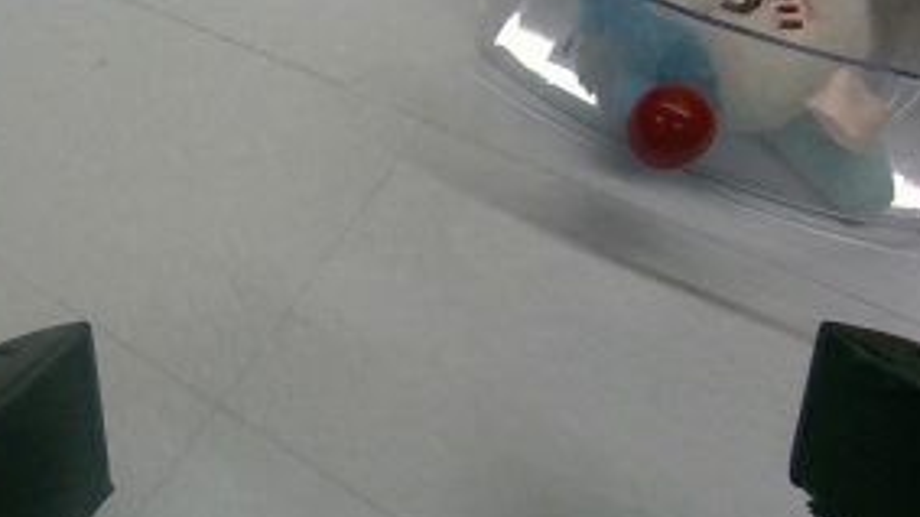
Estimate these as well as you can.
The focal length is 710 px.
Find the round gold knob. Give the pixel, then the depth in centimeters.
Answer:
No round gold knob in this image.
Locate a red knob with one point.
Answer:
(671, 125)
